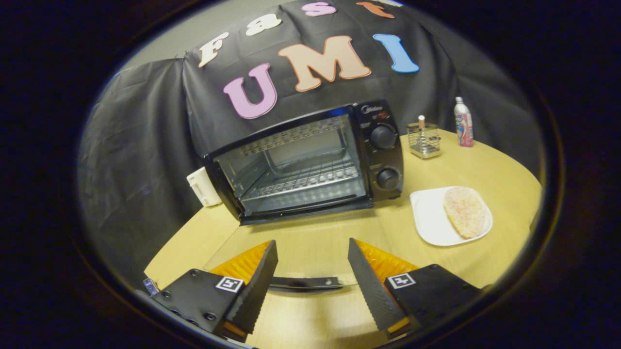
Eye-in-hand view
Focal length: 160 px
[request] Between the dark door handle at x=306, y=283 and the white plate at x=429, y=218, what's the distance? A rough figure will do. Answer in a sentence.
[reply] Measured point to point, the dark door handle at x=306, y=283 and the white plate at x=429, y=218 are 8 in apart.
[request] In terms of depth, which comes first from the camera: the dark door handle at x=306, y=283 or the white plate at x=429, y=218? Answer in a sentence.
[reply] Depth-wise, of the dark door handle at x=306, y=283 and the white plate at x=429, y=218, the nearer is the dark door handle.
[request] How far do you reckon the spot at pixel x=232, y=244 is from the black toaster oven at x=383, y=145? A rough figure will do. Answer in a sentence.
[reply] The distance from the spot at pixel x=232, y=244 to the black toaster oven at x=383, y=145 is 14 in.
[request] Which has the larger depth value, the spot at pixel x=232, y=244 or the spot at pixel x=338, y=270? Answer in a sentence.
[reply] Between the spot at pixel x=232, y=244 and the spot at pixel x=338, y=270, the greater distance from the camera belongs to the spot at pixel x=232, y=244.
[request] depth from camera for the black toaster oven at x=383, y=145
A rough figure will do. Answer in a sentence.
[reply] From the viewpoint of this photo, the black toaster oven at x=383, y=145 is 8 in away.
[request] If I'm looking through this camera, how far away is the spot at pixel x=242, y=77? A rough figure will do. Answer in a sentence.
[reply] From the lens, the spot at pixel x=242, y=77 is about 23 in away.
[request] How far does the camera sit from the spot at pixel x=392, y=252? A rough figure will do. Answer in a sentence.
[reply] By my estimate, the spot at pixel x=392, y=252 is 7 in from the camera.
